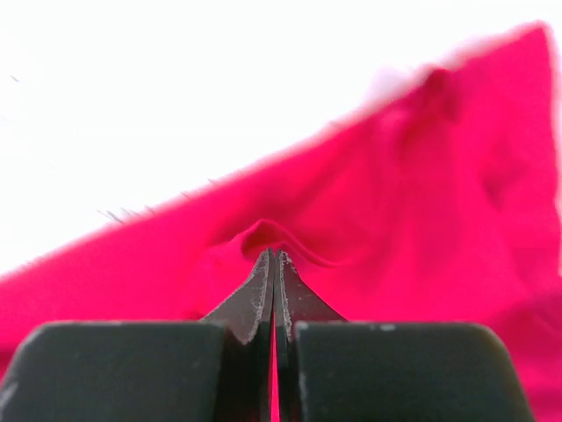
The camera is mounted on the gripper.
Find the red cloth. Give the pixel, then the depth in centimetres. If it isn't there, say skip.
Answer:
(421, 220), 17.6 centimetres
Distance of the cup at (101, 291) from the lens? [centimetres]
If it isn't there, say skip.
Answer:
skip
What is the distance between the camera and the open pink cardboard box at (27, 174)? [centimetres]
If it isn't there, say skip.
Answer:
skip
